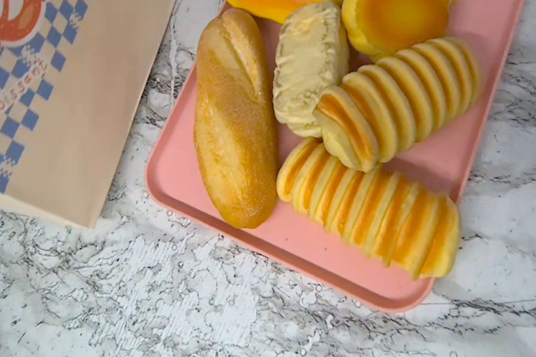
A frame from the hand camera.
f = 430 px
Does the ridged roll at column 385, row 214 measure wider than 3 centimeters? (yes/no)
Answer:
yes
which direction does the ridged roll have to move sideways to be centered in the pic?
Answer:
left
